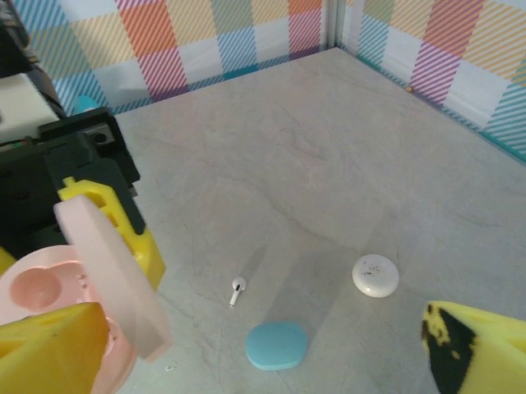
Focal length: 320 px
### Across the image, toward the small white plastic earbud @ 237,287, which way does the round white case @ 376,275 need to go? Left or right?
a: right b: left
b

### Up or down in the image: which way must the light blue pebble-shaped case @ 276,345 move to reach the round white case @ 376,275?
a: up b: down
a

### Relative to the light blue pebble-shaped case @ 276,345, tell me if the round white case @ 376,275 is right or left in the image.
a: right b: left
a

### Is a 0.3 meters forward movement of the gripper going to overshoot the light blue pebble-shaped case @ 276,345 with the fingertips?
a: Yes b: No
a

